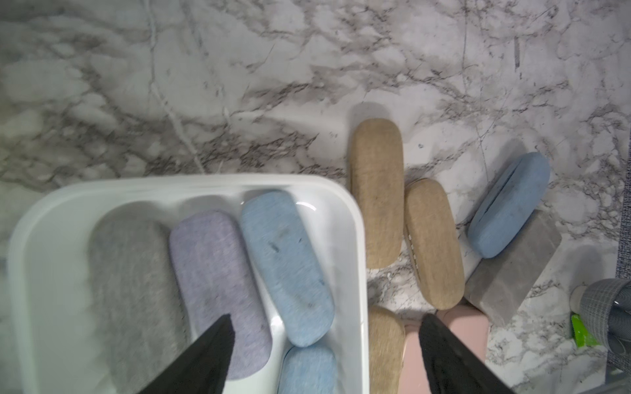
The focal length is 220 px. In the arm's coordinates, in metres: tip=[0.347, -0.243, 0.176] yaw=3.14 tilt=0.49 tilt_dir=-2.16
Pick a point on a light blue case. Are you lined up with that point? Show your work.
Light blue case: at (274, 233)
Where the gripper would land: (285, 246)
Error right in the image: about -0.009 m
Error up in the image: about 0.013 m
Image right, in the arm's axes = (cos(yaw), sin(yaw)) = (cos(3.14), sin(3.14)) = (-1.000, 0.002)
Image up, in the arm's axes = (-sin(yaw), cos(yaw)) = (-0.002, -1.000)
Move = error right * image right + error up * image up = -0.009 * (-1.000, 0.002) + 0.013 * (-0.002, -1.000) = (0.009, -0.013) m
Goal = tip + move = (0.347, -0.243) + (0.009, -0.013) = (0.356, -0.256) m
Distance to move = sqrt(0.009^2 + (-0.013)^2) = 0.016 m
Lined up (within 0.02 m)? 0.016 < 0.02, so yes
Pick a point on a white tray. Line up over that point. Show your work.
White tray: at (62, 363)
Where the gripper would land: (285, 246)
Error right in the image: about -0.163 m
Error up in the image: about -0.063 m
Image right, in the arm's axes = (cos(yaw), sin(yaw)) = (cos(3.14), sin(3.14)) = (-1.000, 0.002)
Image up, in the arm's axes = (-sin(yaw), cos(yaw)) = (-0.002, -1.000)
Move = error right * image right + error up * image up = -0.163 * (-1.000, 0.002) + (-0.063) * (-0.002, -1.000) = (0.163, 0.063) m
Goal = tip + move = (0.347, -0.243) + (0.163, 0.063) = (0.510, -0.180) m
Distance to move = sqrt(0.163^2 + 0.063^2) = 0.175 m
Already lined up (within 0.02 m)? 0.175 >= 0.02, so no
